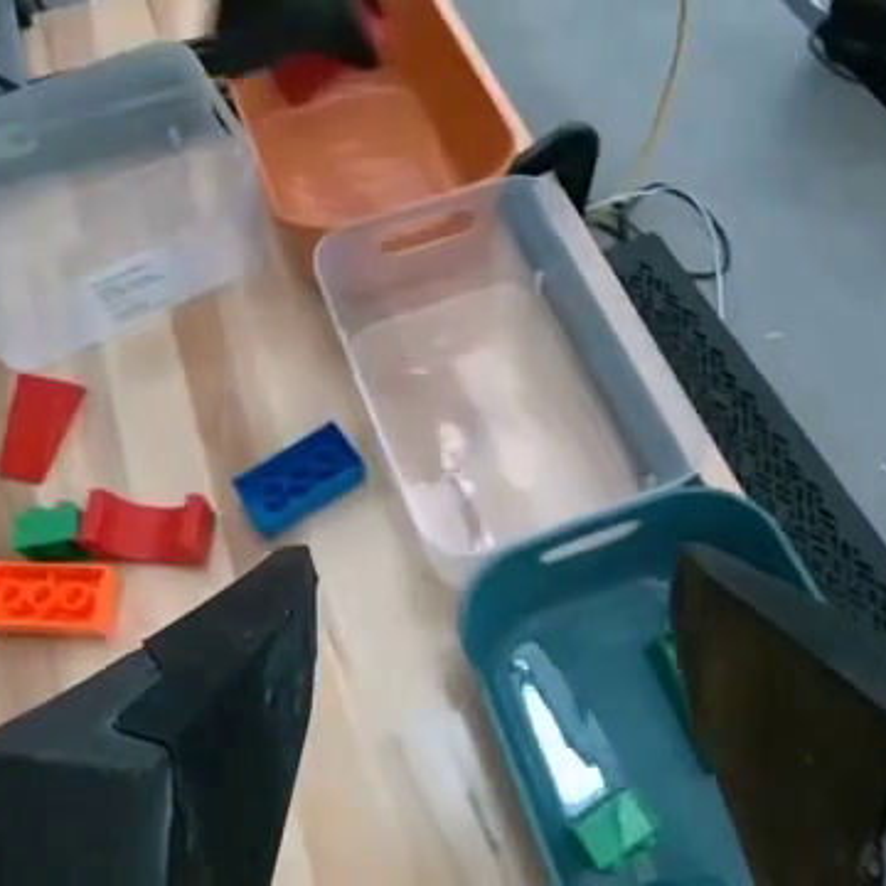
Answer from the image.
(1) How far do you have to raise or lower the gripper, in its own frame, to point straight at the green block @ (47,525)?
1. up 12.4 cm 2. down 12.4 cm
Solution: 2.
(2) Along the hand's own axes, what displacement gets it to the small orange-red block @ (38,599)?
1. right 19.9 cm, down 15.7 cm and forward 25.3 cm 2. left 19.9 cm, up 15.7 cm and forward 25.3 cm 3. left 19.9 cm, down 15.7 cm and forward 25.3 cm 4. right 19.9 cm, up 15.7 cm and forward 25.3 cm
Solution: 3.
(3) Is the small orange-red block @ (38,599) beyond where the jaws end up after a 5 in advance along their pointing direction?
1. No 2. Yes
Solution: 2.
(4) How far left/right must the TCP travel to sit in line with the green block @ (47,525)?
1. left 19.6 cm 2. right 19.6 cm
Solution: 1.
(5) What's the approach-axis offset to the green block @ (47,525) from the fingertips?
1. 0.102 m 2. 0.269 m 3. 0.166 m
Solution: 2.
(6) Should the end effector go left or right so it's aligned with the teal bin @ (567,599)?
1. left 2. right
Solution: 2.
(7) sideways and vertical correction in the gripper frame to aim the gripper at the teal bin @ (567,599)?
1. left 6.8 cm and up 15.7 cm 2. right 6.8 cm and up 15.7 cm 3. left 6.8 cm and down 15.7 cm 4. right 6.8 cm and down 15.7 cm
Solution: 4.
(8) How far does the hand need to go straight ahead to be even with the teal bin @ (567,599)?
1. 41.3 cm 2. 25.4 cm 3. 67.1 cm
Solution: 2.
